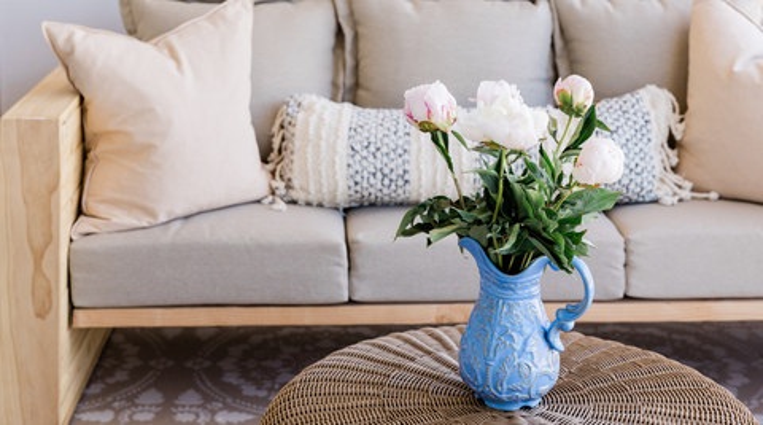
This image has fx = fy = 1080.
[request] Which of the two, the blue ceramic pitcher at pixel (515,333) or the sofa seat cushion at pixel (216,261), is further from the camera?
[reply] The more distant is the sofa seat cushion.
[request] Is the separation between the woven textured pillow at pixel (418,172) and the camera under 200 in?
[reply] Yes.
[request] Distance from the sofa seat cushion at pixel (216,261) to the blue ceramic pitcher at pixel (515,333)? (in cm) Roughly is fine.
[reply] Approximately 78 cm.
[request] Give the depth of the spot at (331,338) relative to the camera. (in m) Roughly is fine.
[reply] The camera is 2.64 m from the spot at (331,338).
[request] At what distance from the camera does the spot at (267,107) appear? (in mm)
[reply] Around 2508 mm.
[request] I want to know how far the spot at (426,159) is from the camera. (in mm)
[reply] I'd say 2346 mm.
